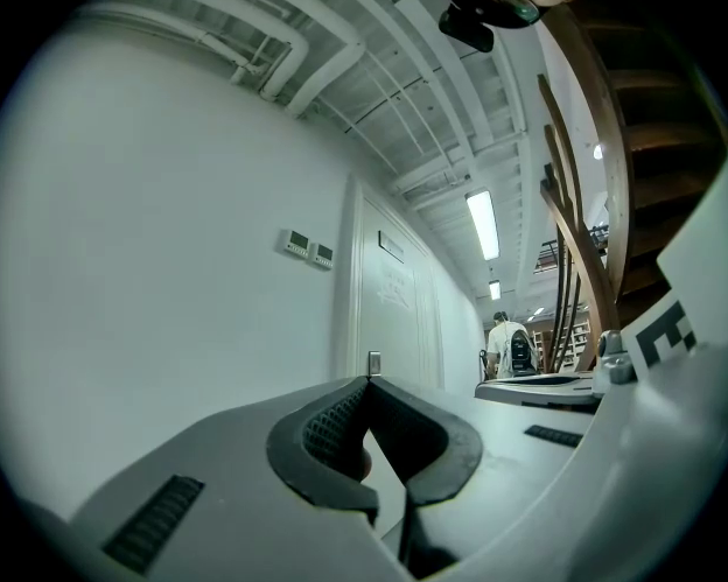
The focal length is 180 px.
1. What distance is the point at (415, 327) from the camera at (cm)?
around 119.5 cm
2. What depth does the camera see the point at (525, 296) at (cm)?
around 397.9 cm
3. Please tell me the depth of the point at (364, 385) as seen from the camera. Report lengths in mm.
around 97 mm
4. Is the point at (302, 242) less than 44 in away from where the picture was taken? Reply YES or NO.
YES
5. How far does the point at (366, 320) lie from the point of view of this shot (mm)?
around 810 mm
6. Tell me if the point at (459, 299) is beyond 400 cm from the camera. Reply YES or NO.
NO
